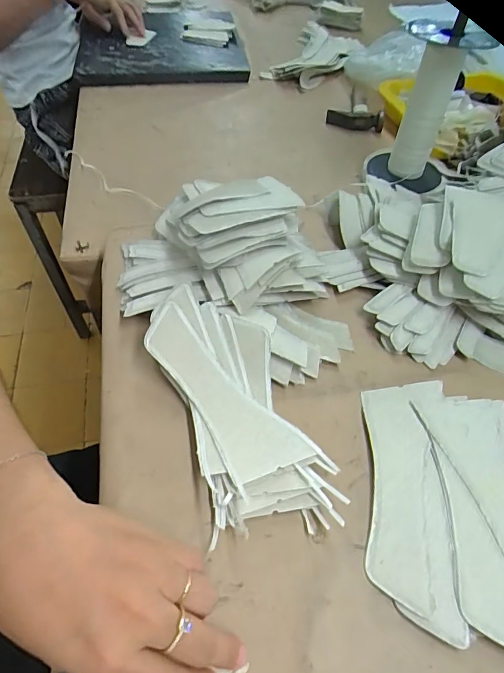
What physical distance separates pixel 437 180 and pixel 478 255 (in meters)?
0.244

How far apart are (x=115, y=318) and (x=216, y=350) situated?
0.109 meters

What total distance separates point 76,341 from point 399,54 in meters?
1.109

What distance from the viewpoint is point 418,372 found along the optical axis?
14.37 inches

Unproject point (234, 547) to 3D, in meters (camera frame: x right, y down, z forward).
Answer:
(-0.012, 0.141, 0.281)

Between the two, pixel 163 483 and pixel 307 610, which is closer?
pixel 307 610

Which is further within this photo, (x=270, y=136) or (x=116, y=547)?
(x=270, y=136)

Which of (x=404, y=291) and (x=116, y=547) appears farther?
(x=404, y=291)

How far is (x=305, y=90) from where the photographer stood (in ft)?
2.496

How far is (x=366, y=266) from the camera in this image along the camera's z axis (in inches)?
16.70

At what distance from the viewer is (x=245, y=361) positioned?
350 millimetres

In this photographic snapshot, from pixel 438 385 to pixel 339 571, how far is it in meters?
0.163

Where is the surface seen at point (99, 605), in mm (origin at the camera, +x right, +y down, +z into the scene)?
(-70, 124, 193)

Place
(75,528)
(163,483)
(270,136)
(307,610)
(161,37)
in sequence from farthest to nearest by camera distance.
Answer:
(161,37) → (270,136) → (163,483) → (307,610) → (75,528)

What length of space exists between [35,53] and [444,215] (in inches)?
30.94

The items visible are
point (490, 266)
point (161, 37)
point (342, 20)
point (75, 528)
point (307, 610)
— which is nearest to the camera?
point (75, 528)

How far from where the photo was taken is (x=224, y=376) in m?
0.335

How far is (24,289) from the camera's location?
4.621 ft

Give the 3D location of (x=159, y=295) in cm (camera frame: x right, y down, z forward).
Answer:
(-8.4, -3.7, 37.9)

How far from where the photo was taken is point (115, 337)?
1.230ft

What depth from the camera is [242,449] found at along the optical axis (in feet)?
0.989

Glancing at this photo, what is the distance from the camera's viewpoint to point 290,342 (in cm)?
36.2

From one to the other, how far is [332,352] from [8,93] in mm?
805
